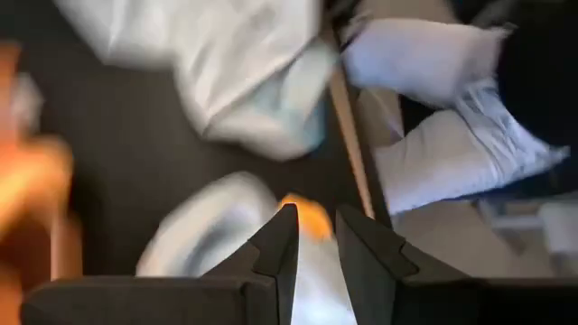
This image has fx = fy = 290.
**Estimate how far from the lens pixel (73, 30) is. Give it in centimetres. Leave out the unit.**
22.8

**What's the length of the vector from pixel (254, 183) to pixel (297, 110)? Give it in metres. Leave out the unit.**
0.075

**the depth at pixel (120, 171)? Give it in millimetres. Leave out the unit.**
221

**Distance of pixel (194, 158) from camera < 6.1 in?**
no

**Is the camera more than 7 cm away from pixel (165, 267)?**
yes

